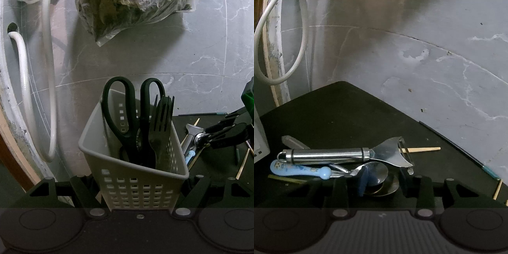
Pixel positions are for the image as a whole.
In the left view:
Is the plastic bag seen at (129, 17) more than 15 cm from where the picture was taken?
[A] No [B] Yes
B

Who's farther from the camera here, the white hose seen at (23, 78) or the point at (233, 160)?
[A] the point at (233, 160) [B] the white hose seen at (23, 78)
A

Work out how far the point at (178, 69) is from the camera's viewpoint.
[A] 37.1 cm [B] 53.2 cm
A

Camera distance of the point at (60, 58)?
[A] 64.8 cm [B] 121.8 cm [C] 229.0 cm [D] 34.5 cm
D

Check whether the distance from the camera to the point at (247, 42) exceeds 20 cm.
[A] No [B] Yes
B

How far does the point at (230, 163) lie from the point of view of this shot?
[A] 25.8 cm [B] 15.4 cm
A

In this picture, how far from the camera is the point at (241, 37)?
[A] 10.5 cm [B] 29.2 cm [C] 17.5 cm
B

